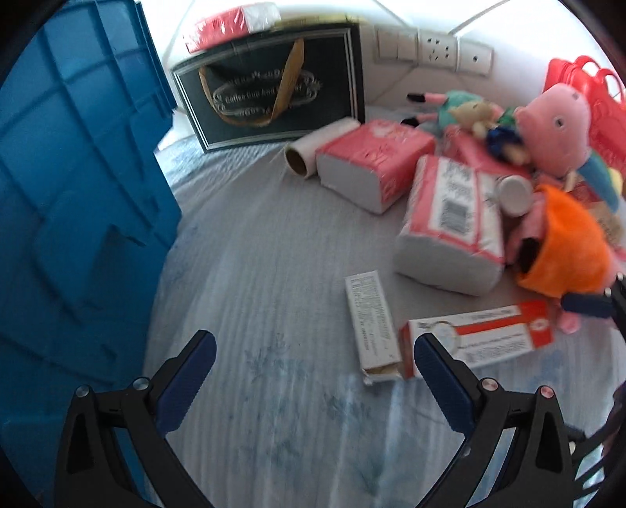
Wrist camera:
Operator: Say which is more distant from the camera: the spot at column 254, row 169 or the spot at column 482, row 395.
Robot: The spot at column 254, row 169.
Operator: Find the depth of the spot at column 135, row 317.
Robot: 18 cm.
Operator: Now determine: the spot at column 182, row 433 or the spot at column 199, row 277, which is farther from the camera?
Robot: The spot at column 199, row 277.
